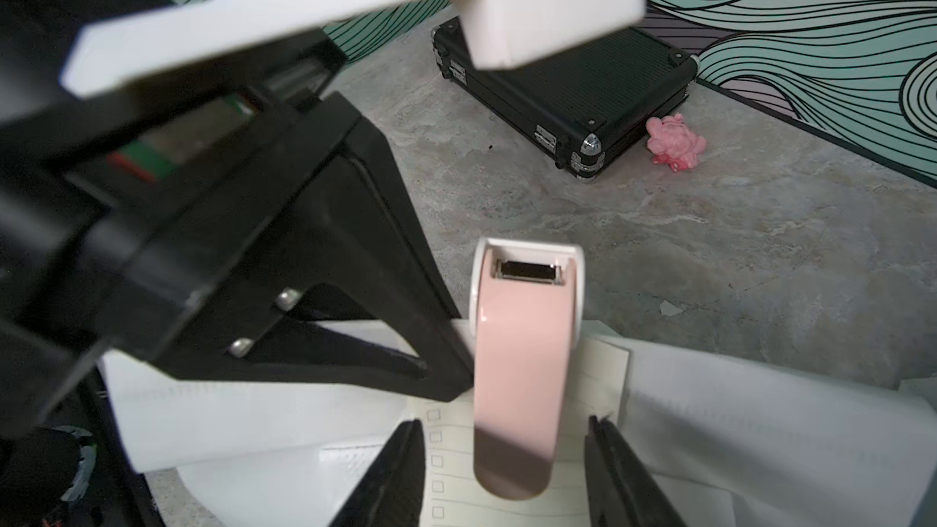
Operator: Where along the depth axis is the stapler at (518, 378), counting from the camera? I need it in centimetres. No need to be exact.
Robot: 11 cm
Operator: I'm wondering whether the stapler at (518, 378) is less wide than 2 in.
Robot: Yep
